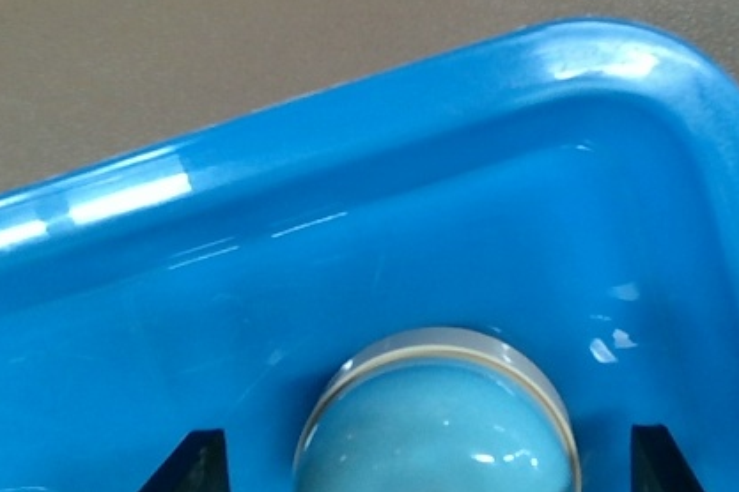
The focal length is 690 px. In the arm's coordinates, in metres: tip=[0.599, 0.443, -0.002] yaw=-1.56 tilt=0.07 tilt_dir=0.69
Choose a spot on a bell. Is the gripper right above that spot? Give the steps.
Bell: pixel (435, 455)
Where the gripper would land: (428, 439)
Offset right in the image ≈ 0.005 m
Offset up in the image ≈ 0.013 m (measured parallel to the ground, though from here the point appears below the landing spot)
Image right, in the arm's axes = (cos(yaw), sin(yaw)) = (cos(-1.56), sin(-1.56)) = (0.011, -1.000)
Image up, in the arm's axes = (-sin(yaw), cos(yaw)) = (1.000, 0.011)
Move = offset right × image right + offset up × image up = 0.005 × (0.011, -1.000) + 0.013 × (1.000, 0.011) = (0.013, -0.005) m
Goal = tip + move = (0.599, 0.443) + (0.013, -0.005) = (0.612, 0.438) m
Length of the move = √(0.013² + (-0.005)²) = 0.014 m
Lined up (within 0.02 m)? 0.014 < 0.02, so yes
